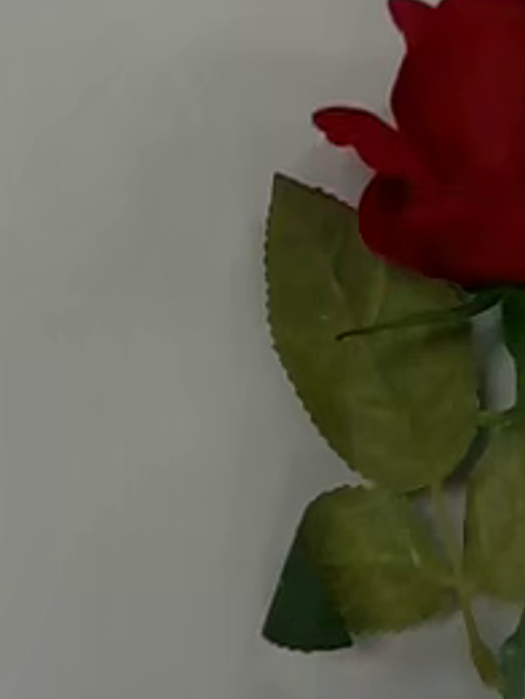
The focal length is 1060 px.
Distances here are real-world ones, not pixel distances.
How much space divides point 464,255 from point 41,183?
10.1 cm

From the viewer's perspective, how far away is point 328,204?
0.246m

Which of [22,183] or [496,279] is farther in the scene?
[22,183]

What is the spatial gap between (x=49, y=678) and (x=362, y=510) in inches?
2.95

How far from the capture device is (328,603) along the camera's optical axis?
0.227m

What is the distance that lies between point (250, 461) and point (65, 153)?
83 millimetres

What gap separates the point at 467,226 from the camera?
20.4cm

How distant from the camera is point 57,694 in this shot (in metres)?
0.238

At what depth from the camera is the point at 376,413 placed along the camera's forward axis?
244 mm

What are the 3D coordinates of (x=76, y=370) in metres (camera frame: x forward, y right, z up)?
(0.243, -0.041, -0.004)

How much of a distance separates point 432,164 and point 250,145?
57 millimetres

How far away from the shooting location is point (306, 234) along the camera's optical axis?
0.246 metres

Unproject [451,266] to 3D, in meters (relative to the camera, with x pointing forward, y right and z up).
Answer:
(0.216, 0.039, 0.017)

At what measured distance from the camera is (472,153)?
0.655 ft

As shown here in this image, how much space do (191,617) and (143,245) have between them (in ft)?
0.272

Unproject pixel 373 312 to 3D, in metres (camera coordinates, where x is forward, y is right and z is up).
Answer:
(0.246, 0.026, 0.009)

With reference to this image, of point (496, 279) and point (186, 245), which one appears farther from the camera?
point (186, 245)

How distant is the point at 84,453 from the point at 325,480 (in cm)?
5.4

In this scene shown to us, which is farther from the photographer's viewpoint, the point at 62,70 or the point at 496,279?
the point at 62,70

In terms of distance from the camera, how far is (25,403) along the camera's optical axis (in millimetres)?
242

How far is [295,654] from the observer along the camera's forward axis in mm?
242
